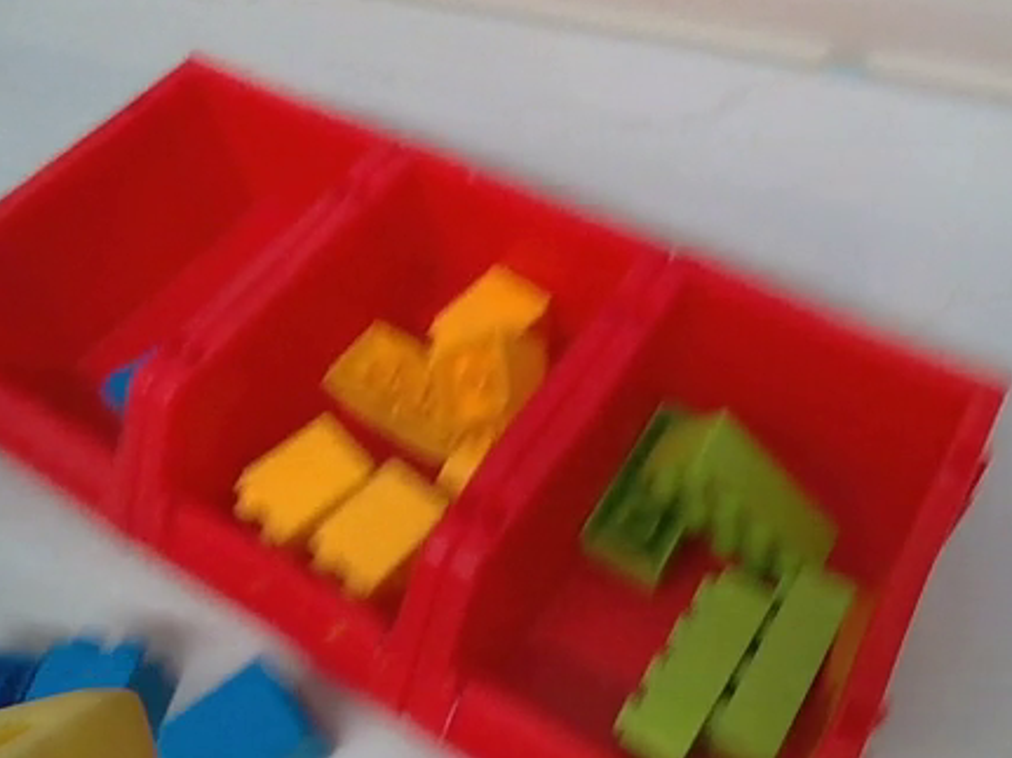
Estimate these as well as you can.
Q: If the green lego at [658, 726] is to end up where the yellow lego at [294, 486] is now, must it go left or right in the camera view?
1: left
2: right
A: 1
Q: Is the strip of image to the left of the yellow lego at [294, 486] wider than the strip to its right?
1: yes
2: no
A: 2
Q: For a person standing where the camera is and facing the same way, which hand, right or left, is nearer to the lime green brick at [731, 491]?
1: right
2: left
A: 1
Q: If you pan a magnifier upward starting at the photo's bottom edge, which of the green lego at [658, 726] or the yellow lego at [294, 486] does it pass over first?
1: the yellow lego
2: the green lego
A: 2
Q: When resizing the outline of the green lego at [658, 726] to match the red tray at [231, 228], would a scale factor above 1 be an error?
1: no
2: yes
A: 1
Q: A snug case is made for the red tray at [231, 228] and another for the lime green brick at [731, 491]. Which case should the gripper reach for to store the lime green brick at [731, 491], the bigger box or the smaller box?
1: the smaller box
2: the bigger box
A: 1
